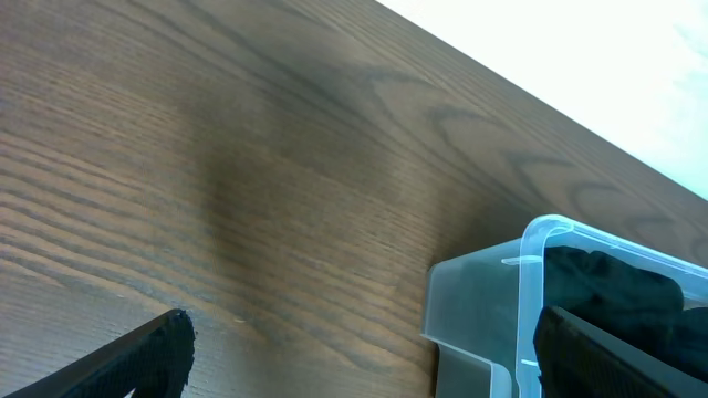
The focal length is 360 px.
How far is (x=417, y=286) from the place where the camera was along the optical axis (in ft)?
1.064

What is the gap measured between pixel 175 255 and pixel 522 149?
14.73 inches

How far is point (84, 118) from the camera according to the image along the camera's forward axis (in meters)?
0.253

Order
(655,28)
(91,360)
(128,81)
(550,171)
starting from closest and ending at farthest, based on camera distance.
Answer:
(91,360), (128,81), (655,28), (550,171)

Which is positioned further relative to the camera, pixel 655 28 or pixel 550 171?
pixel 550 171

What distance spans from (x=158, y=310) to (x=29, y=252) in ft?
0.279

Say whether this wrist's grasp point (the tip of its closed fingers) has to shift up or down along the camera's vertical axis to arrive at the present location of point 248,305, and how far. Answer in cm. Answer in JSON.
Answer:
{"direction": "down", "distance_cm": 4.5}

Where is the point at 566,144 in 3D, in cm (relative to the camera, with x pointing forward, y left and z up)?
(44.9, -26.5, 7.0)

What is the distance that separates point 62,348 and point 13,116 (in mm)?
156

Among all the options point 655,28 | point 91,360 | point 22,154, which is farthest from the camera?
point 655,28

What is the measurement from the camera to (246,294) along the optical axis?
26.8 cm

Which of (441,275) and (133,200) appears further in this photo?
(441,275)

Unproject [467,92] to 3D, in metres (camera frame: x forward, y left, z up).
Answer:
(0.404, -0.125, 0.121)

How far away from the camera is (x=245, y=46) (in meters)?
0.313

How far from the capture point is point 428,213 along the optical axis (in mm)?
347

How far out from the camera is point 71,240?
235mm

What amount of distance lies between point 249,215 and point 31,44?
192mm

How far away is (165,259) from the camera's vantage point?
25.3cm

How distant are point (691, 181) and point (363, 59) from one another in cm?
51.5

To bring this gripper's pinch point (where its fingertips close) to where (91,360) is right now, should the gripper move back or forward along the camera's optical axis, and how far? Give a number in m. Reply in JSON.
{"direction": "back", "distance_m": 0.030}

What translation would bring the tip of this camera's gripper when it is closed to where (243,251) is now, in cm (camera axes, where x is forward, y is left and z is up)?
(17.9, 8.5, -0.6)

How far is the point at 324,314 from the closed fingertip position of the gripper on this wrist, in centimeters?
20.2

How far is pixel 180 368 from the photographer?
9.0 cm

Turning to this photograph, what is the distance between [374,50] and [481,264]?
237 millimetres

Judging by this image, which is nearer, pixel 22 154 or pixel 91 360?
pixel 91 360

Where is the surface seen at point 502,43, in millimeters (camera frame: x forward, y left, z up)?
(386, -158, 169)

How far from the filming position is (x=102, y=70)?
0.870 feet
